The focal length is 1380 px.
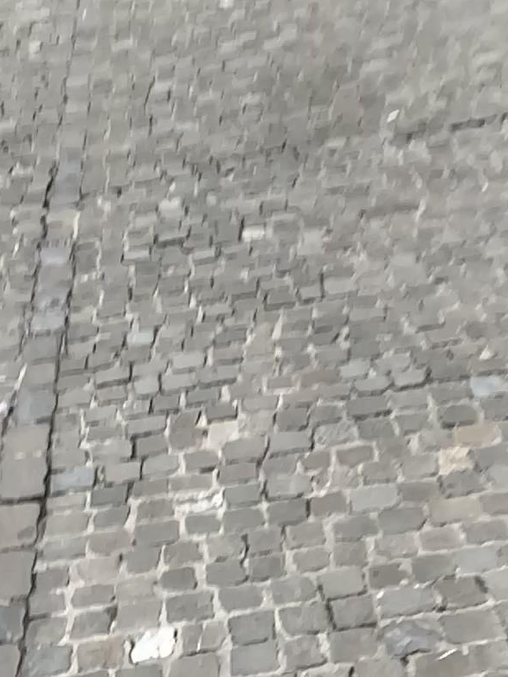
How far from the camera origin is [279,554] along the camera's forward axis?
2872mm

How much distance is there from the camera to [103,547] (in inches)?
117

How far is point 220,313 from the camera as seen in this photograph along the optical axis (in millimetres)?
3988

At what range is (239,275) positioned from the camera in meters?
4.23

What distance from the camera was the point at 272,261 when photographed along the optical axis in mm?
4301

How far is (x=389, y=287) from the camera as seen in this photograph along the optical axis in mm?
4032
